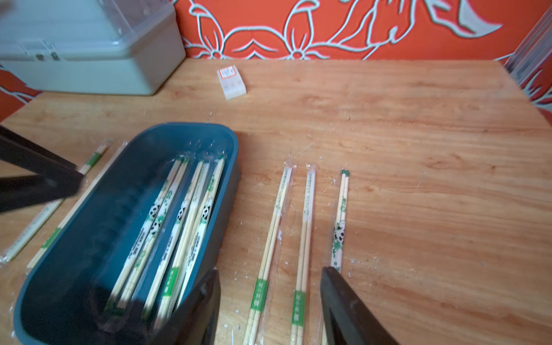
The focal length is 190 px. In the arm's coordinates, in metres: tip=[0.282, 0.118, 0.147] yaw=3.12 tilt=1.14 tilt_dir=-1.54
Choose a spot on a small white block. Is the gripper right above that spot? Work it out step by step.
Small white block: at (231, 80)
Where the gripper would land: (285, 308)
Offset right in the picture ≈ -0.110 m
Offset up in the picture ≈ 0.404 m
Picture right, in the arm's axes = (cos(yaw), sin(yaw)) = (cos(3.12), sin(3.12)) = (-1.000, 0.022)
Picture up, in the arm's axes = (-sin(yaw), cos(yaw)) = (-0.022, -1.000)
Move = offset right × picture right + offset up × picture up = -0.110 × (-1.000, 0.022) + 0.404 × (-0.022, -1.000) = (0.101, -0.406) m
Goal = tip + move = (0.282, 0.118) + (0.101, -0.406) = (0.383, -0.288) m
Distance to move = √(0.101² + (-0.406)²) = 0.418 m
Lined up (within 0.02 m)? 0.418 ≥ 0.02, so no
